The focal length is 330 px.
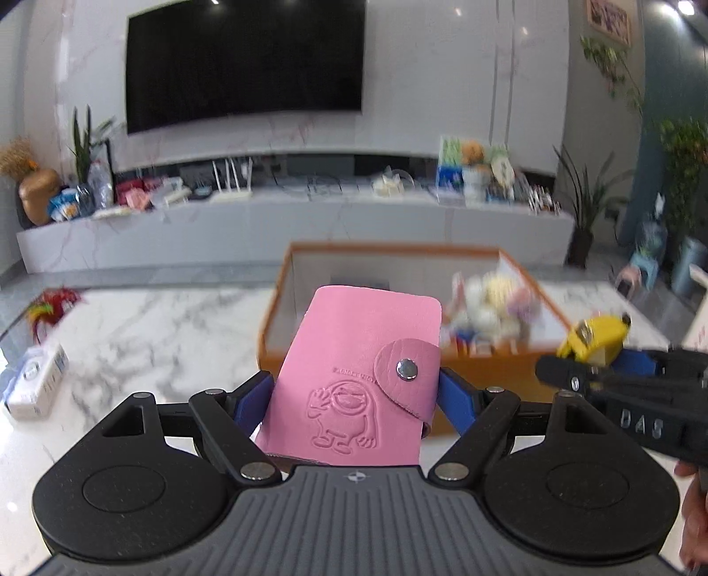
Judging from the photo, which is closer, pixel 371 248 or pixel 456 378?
pixel 456 378

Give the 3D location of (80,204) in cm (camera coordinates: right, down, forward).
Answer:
(-151.5, -50.4, 129.8)

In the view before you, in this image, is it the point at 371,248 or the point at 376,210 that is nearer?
the point at 371,248

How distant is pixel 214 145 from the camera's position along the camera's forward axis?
1.444 meters

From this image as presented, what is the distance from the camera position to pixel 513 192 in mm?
1539

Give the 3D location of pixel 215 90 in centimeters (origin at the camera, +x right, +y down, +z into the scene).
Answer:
(-64.9, -95.1, 121.3)

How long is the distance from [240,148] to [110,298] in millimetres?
1229

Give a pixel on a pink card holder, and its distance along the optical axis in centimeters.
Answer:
(354, 381), 13.1 centimeters

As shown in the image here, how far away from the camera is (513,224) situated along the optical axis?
1.503m

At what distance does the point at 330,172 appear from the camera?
1.626m

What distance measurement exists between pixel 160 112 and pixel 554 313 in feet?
5.708

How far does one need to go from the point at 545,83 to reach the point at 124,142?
2349 mm

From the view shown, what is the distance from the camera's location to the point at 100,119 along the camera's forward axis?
1.223m

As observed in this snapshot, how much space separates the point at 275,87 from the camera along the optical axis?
1.246m

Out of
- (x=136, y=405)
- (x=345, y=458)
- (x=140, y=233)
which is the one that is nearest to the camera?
(x=136, y=405)

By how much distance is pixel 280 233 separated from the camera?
4.788 feet

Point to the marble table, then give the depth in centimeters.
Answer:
[155,327], 43.7 centimeters

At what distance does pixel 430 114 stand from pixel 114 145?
1733mm

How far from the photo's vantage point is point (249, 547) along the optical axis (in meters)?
0.039
